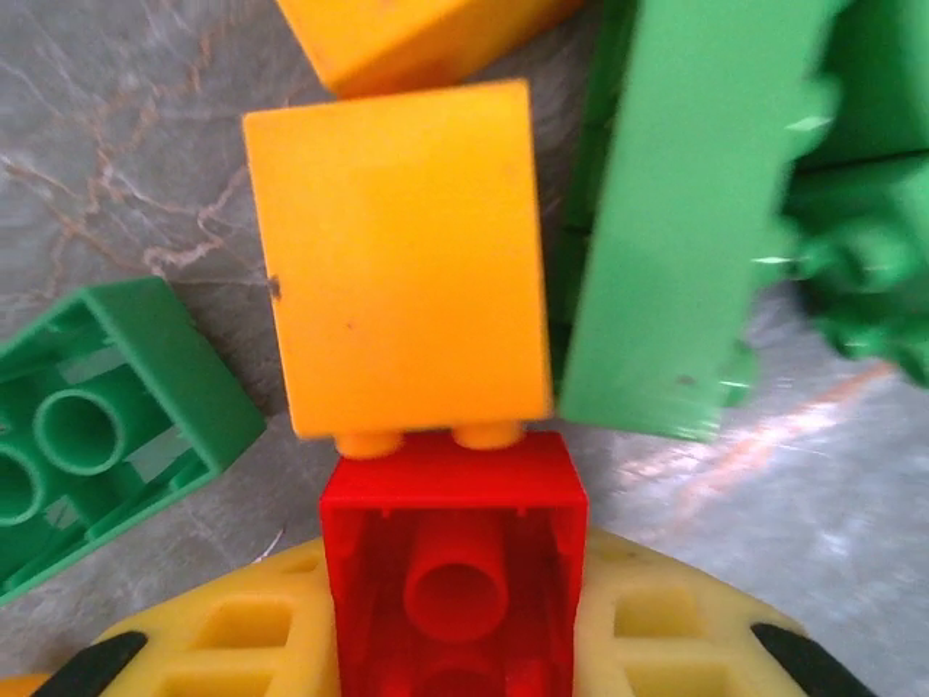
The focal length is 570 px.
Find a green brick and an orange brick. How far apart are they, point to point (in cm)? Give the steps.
Green brick: at (124, 413), depth ≈ 8.2 cm
Orange brick: at (398, 206), depth ≈ 6.4 cm
Gap in the image plane ≈ 4.9 cm
Depth gap = 8.2 - 6.4 = 1.8 cm
Total distance = √(gap in the image plane² + depth gap²) = √(4.9² + 1.8²) = 5.2 cm
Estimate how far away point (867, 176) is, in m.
0.068
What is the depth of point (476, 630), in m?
0.066
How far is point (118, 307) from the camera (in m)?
0.079
